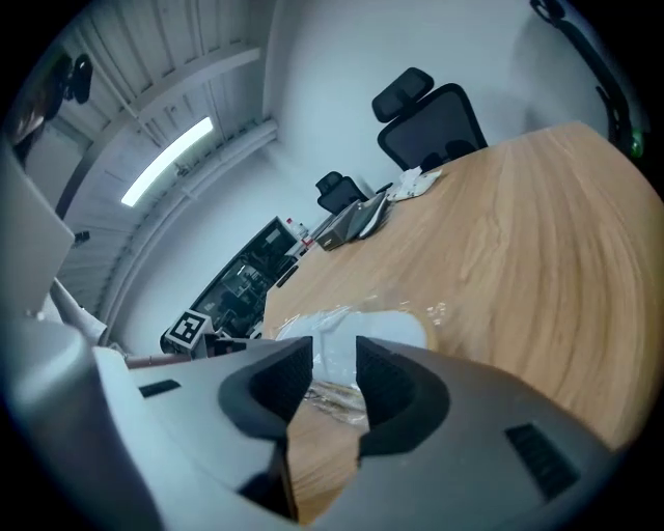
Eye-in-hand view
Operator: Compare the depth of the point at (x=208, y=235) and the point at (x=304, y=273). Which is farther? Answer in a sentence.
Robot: Of the point at (x=208, y=235) and the point at (x=304, y=273), the one with the larger depth is the point at (x=208, y=235).
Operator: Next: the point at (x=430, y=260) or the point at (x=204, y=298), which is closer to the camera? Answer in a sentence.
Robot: In this photo, of the point at (x=430, y=260) and the point at (x=204, y=298), the one closer to the camera is the point at (x=430, y=260).
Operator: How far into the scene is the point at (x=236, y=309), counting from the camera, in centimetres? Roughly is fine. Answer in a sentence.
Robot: Looking through the camera, the point at (x=236, y=309) is about 266cm away.
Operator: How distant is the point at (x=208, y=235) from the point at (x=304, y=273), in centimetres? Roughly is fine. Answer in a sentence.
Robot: Measured in 3D, the distance from the point at (x=304, y=273) to the point at (x=208, y=235) is 272cm.
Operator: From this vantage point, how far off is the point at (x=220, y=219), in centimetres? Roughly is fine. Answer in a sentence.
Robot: From where the picture was taken, the point at (x=220, y=219) is about 237cm away.
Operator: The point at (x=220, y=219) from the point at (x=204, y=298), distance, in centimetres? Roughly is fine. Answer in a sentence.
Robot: The actual distance between the point at (x=220, y=219) and the point at (x=204, y=298) is close to 148cm.
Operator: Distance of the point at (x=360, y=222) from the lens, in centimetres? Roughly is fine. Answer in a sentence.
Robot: From the look of it, the point at (x=360, y=222) is 48cm from the camera.
